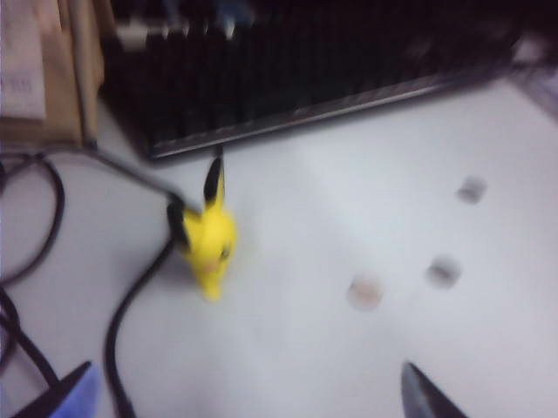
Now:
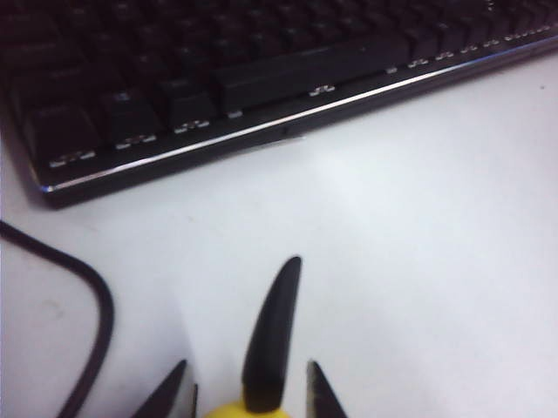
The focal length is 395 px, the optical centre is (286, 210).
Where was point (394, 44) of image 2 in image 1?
[345, 85]
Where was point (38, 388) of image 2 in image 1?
[153, 241]
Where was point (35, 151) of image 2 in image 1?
[148, 138]
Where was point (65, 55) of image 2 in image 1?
[160, 91]
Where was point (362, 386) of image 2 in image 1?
[309, 253]
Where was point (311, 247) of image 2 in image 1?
[289, 194]
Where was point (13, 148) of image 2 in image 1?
[128, 141]
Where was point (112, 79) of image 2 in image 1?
[184, 104]
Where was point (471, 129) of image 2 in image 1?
[400, 138]
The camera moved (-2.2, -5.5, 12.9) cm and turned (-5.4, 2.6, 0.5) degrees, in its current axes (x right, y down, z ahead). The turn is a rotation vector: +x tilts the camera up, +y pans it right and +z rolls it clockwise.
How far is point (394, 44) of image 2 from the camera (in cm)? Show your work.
Match in image 1: (345, 85)
Lens distortion: small
With the camera's turn undone = (345, 85) rotated by (5.4, -2.6, -0.5) degrees = (327, 43)
Disparity in x = 327 − 394 = -67 px
Pixels from centre = 327 − 286 = 41 px
Depth = (focal length × move right − pixels from centre × move ahead) / disparity = (395 × (-2.2) − 41 × 12.9) / (-67) = (-869 − 528.9) / (-67) = -1397.9 / (-67) = 20.9 cm
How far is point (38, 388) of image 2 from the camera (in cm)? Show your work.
Match in image 1: (153, 241)
Lens distortion: small
With the camera's turn undone = (153, 241) rotated by (5.4, -2.6, -0.5) degrees = (133, 205)
Disparity in y = 205 − 388 = -183 px
Pixels from centre = 205 − 210 = -5 px
Depth = (focal length × move down − pixels from centre × move ahead) / disparity = (395 × (-5.5) − (-5) × 12.9) / (-183) = (-2172.5 − (-64.5)) / (-183) = -2108 / (-183) = 11.5 cm
